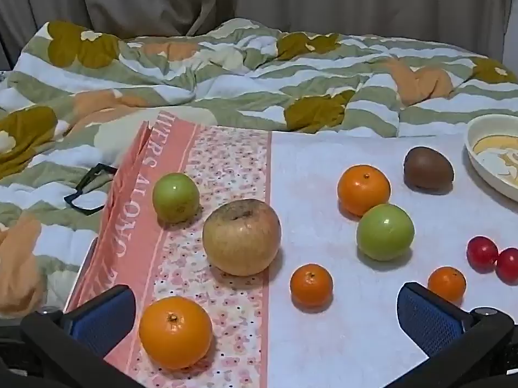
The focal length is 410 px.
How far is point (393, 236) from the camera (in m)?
0.364
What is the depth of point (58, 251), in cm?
66.7
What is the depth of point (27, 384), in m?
0.059
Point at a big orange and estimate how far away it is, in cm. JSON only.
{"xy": [176, 332], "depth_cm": 29.0}
